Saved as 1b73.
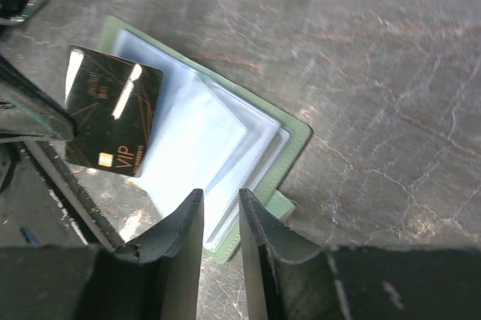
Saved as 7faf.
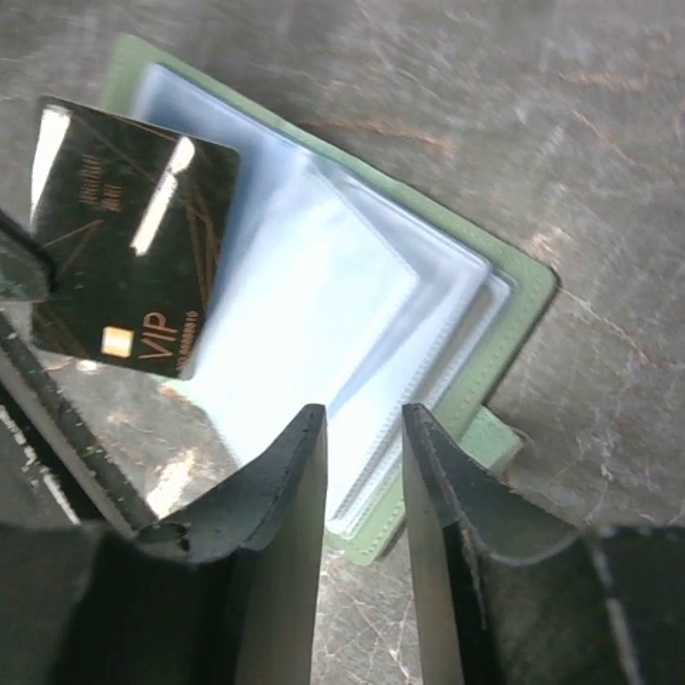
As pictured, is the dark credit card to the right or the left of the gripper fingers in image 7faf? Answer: left
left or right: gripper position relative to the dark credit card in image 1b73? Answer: right
